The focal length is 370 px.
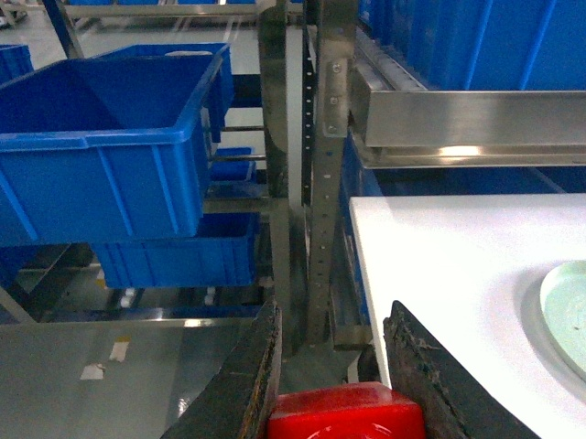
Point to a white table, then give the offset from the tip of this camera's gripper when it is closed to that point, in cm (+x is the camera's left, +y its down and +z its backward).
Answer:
[458, 265], offset (-19.8, 2.9, -37.5)

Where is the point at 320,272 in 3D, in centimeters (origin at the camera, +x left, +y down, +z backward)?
(-4.8, 11.1, -88.1)

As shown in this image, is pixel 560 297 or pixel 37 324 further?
pixel 37 324

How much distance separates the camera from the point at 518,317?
417 millimetres

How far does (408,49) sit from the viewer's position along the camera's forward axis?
1.727 feet

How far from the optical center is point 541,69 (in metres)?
0.40

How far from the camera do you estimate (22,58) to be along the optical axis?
1130mm

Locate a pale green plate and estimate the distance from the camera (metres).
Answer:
(568,315), 0.413 metres

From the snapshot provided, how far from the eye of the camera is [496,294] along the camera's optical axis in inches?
17.40

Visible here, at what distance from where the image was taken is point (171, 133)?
0.44 meters

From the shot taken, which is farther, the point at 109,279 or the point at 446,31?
the point at 109,279

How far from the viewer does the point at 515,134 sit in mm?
443

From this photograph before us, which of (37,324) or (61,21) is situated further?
(61,21)

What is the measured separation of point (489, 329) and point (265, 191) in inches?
16.95

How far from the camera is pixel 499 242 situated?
1.674ft

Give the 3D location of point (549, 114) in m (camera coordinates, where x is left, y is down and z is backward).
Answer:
(-0.294, -0.132, -0.426)

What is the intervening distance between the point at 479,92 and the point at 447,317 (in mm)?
262

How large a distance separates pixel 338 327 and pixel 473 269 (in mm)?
423

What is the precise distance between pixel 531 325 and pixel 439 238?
15.6 cm

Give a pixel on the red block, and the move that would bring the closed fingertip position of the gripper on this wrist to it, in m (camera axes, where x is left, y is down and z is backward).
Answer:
(347, 414), offset (-0.001, 0.015, 0.028)
